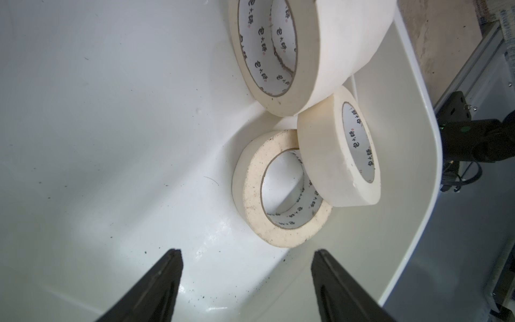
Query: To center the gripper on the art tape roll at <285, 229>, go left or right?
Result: right
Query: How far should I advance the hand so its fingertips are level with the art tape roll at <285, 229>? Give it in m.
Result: 0.07
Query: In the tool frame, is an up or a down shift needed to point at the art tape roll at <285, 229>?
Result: down
